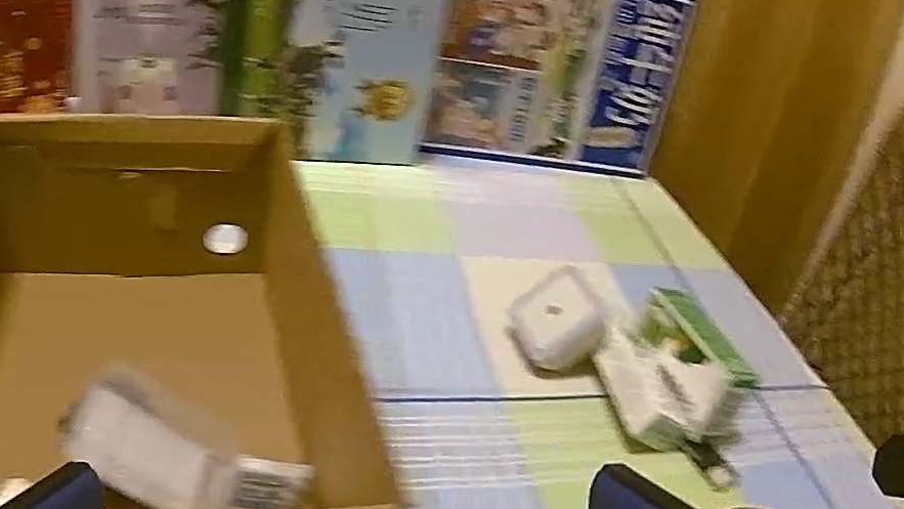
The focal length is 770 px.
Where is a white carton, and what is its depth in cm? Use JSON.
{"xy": [660, 389], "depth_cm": 47.9}
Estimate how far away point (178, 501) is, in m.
0.372
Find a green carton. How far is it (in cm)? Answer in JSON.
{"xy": [701, 333], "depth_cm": 49.0}
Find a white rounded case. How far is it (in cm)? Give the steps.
Pixel: (558, 317)
Opposite edges: (520, 353), (600, 294)
Span in pixels = √((600 − 520)² + (353 − 294)²) = 99 px
Physical span ≈ 7.1 cm
Depth = focal length × physical span / span in pixels = 770 × 7.1 / 99 = 55.2 cm
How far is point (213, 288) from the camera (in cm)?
55.5
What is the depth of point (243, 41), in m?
0.663
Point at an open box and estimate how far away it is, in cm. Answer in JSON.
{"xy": [123, 302], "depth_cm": 52.6}
